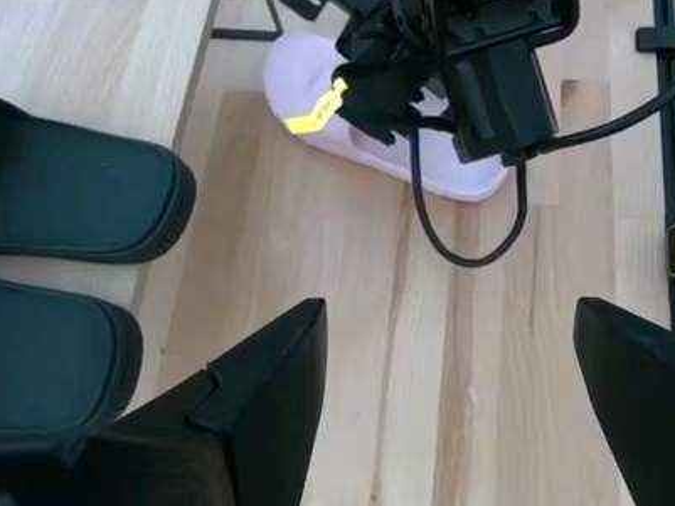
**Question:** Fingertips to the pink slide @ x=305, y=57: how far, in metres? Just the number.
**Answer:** 0.428

